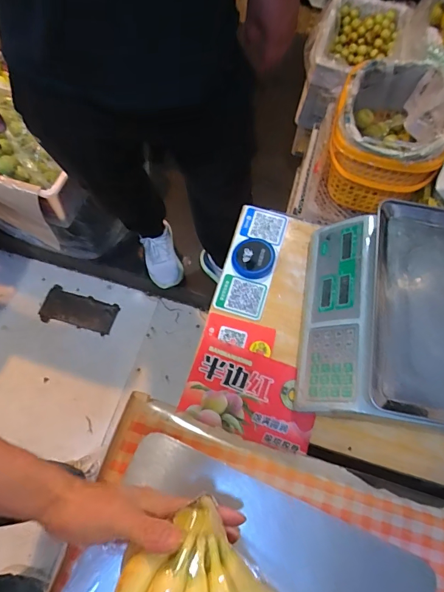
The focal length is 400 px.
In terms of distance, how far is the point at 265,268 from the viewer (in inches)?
28.52

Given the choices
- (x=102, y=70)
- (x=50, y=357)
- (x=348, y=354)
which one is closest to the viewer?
(x=348, y=354)

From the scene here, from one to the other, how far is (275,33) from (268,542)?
0.72m

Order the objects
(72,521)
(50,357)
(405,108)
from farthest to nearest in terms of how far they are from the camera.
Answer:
1. (50,357)
2. (405,108)
3. (72,521)

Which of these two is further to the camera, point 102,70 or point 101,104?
point 101,104

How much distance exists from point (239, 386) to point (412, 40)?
1370 mm

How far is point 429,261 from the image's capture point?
0.62 meters

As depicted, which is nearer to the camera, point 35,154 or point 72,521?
point 72,521

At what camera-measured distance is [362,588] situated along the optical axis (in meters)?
0.41

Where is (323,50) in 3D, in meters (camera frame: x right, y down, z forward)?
(0.340, -0.818, 1.347)

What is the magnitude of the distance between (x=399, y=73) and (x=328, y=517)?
1173mm

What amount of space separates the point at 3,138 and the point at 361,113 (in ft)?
3.29

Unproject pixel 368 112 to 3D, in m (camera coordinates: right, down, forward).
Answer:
(0.443, -0.558, 1.225)

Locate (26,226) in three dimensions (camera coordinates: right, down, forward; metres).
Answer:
(-0.539, -0.192, 1.114)

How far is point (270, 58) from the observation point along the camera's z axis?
27.98 inches

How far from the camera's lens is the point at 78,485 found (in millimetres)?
343

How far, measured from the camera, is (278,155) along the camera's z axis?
5.614ft

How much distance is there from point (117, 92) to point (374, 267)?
0.55 meters

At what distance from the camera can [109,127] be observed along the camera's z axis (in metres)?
0.82

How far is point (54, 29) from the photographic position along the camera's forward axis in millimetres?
601

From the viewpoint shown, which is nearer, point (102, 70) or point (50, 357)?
point (102, 70)

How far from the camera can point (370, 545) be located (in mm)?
426

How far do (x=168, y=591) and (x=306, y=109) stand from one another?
1.51 meters
